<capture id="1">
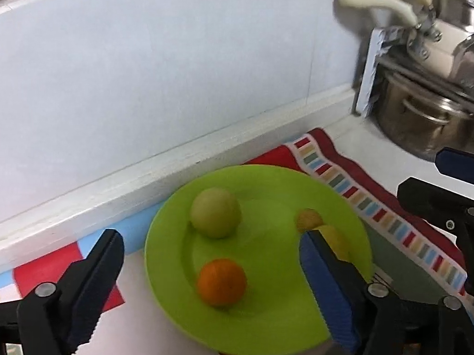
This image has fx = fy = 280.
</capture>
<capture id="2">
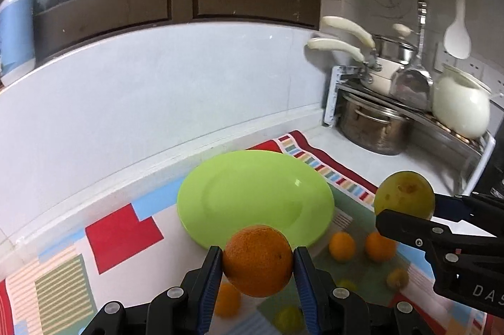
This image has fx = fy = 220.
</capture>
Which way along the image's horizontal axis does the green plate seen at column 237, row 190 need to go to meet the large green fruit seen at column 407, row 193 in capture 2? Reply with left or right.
right

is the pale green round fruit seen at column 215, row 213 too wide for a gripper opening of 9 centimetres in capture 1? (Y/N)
N

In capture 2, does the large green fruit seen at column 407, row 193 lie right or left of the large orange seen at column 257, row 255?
right

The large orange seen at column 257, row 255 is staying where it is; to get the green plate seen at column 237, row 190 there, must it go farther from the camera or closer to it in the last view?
closer

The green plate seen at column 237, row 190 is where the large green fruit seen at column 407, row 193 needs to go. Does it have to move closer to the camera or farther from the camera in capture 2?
farther

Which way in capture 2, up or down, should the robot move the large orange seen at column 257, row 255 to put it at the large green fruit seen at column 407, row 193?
up

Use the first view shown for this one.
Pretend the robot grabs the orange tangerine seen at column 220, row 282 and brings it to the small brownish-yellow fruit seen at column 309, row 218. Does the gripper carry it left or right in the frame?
right

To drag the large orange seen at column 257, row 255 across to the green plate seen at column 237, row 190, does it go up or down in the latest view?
up

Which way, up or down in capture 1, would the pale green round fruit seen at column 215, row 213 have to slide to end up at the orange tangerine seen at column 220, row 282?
down

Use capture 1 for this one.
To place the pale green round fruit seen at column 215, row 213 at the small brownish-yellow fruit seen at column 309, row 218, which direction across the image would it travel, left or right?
right

